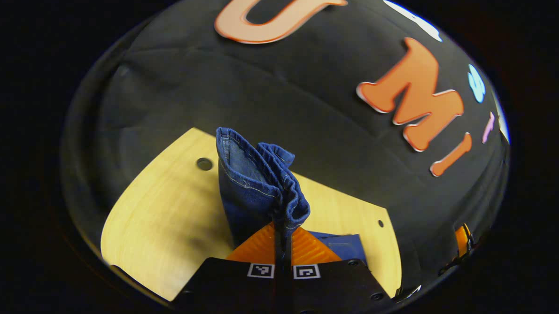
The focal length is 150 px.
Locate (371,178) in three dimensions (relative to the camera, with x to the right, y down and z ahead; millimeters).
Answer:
(326, 84, 459)

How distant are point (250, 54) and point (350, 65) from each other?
8.58 inches

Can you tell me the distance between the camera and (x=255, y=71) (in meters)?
0.29

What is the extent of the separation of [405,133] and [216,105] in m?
0.53

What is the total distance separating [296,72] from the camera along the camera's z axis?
27.5 cm

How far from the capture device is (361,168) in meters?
0.43

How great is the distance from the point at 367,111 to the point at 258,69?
273 mm

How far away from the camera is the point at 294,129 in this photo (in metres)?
0.39

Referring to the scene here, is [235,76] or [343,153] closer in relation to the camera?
[235,76]

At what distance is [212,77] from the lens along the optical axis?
0.31m

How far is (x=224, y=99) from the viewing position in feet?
1.17

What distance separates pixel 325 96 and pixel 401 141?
0.26m

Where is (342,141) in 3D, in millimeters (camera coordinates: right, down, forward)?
(171, -47, 380)

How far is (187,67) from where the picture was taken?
282mm

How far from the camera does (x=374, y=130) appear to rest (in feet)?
1.06

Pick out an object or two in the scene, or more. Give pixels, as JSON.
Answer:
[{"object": "table", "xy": [157, 222]}, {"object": "jeans", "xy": [256, 190]}]

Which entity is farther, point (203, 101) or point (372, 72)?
point (203, 101)
